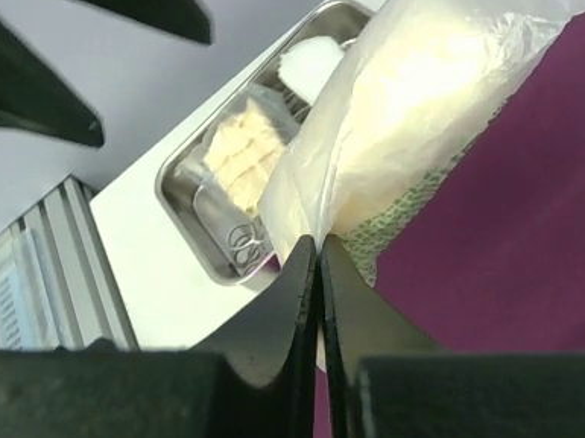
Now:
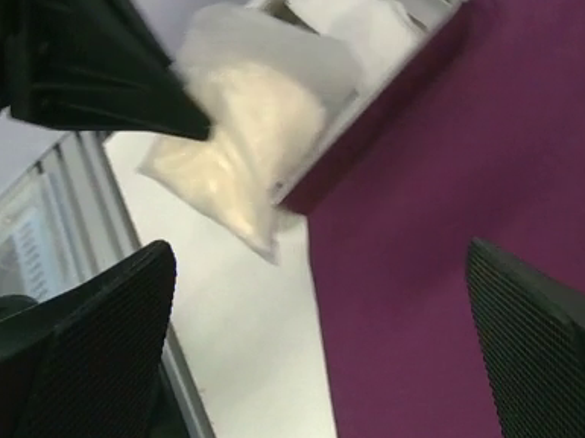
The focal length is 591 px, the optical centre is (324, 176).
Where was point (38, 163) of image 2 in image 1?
[20, 219]
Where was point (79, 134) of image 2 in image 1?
[64, 192]
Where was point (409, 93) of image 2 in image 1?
hidden
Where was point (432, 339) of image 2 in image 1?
hidden
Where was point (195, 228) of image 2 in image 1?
[179, 287]
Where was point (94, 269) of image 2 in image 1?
[74, 327]
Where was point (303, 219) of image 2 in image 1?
hidden
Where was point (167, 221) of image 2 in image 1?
[152, 279]
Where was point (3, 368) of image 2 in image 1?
on the gripper
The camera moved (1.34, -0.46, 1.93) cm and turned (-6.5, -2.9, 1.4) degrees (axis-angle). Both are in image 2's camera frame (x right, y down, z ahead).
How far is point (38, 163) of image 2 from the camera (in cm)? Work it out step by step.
Match in image 1: (20, 219)
Lens distortion: small
Corrected for the turn = (20, 219) rotated by (6.5, 2.9, -1.4) degrees = (58, 158)
Parallax in x = 58 - 38 = 20 px
Pixels from centre = 58 - 324 = -266 px
Depth = (focal length * move right - pixels from centre * move ahead) / parallax = (591 * 1.34 - (-266) * 1.93) / 20 = (791.94 - (-513.38)) / 20 = 1305.32 / 20 = 65.3 cm
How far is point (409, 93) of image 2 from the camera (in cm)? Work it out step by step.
Match in image 1: hidden, so can't triangulate
Depth by eye: about 42.2 cm
